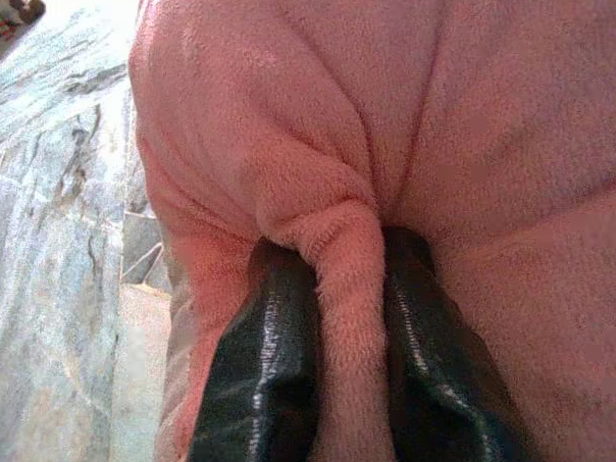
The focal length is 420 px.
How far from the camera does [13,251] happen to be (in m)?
0.71

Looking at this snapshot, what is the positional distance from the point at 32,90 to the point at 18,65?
170 mm

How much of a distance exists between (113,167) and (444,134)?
30.06 inches

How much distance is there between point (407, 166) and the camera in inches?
3.36

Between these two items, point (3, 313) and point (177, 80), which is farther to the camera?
point (3, 313)

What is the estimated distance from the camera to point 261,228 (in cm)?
8.2

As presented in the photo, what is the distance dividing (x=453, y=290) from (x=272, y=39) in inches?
2.42

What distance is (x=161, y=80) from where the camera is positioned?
0.319 feet

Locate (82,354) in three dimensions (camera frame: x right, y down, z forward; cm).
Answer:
(-29.8, 16.3, 54.7)

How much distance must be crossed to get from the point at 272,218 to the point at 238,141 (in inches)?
0.69

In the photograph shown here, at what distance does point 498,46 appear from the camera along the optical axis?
0.237ft

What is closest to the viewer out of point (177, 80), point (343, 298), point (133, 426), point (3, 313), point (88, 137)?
point (343, 298)

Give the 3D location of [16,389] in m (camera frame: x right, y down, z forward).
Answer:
(-0.390, 0.212, 0.555)

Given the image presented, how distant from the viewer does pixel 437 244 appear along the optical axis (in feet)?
0.29

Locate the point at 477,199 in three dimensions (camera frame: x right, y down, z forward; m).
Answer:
(0.034, -0.006, 0.081)

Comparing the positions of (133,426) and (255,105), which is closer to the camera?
(255,105)

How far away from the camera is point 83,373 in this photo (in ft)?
1.74

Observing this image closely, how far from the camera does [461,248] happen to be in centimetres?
8.5

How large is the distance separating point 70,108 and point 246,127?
0.97 meters

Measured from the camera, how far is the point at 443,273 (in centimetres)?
8.6

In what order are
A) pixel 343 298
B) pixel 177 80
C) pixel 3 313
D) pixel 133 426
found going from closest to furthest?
pixel 343 298
pixel 177 80
pixel 133 426
pixel 3 313

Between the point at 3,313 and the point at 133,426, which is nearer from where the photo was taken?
the point at 133,426

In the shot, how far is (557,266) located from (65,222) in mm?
784
